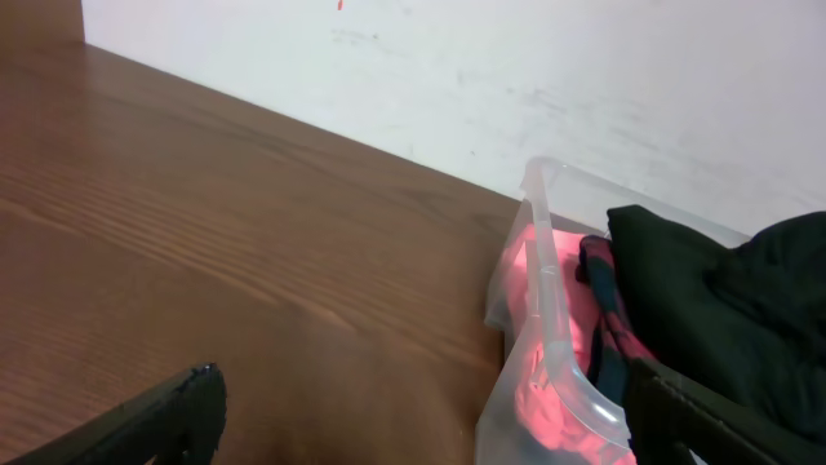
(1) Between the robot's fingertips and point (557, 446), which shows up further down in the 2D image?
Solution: point (557, 446)
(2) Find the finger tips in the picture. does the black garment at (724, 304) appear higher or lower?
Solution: higher
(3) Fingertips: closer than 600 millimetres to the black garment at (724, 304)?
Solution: yes
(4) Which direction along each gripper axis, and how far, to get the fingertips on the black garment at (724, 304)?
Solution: right 191 millimetres, then down 79 millimetres, then forward 140 millimetres
